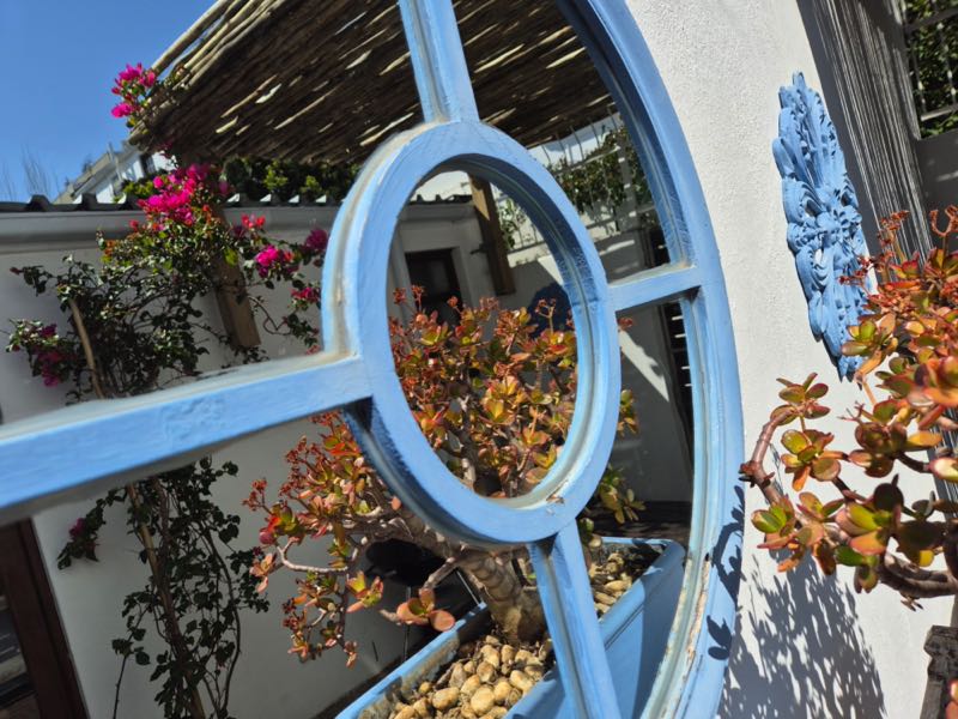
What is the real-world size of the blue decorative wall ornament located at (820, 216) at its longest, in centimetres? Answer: 58.0 centimetres.
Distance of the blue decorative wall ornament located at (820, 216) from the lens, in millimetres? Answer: Depth: 1508 millimetres.
